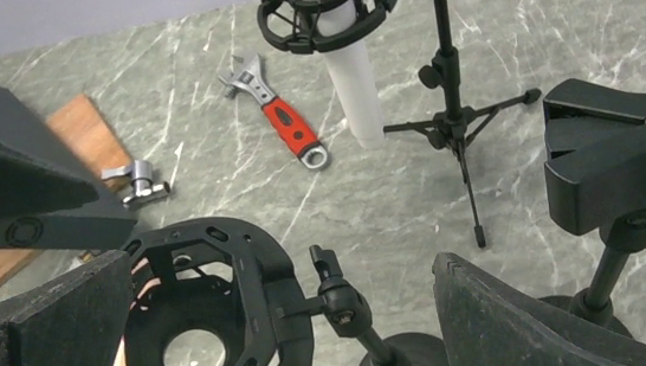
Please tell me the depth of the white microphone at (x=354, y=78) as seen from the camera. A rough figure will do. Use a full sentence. The camera sees the white microphone at (x=354, y=78) at a depth of 41 centimeters.
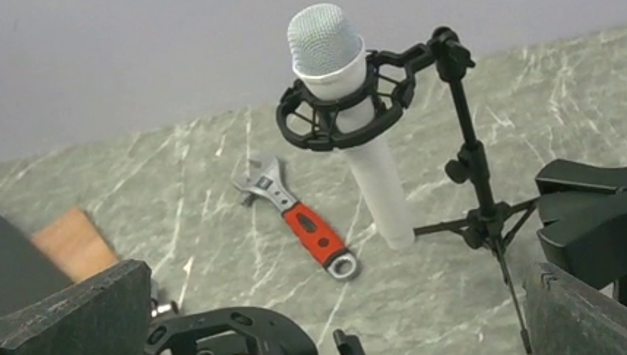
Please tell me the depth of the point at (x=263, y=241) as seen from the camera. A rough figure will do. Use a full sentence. The camera sees the point at (x=263, y=241) at a depth of 76 centimeters.
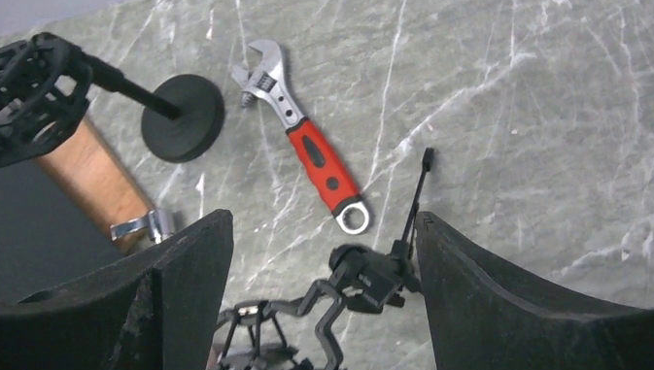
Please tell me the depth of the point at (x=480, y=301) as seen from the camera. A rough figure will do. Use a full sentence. The camera sees the point at (x=480, y=301) at a depth of 8 centimeters.
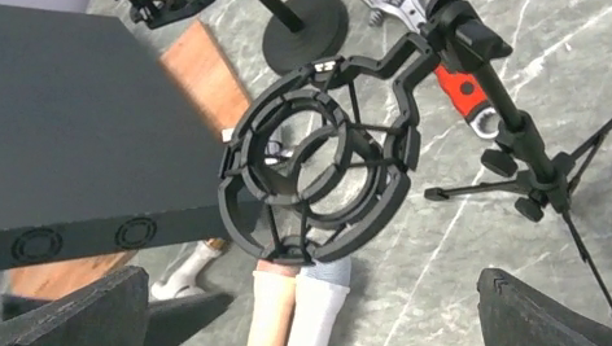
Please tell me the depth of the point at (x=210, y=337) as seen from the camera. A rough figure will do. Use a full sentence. The camera sees the point at (x=210, y=337) at a depth of 59 centimeters.
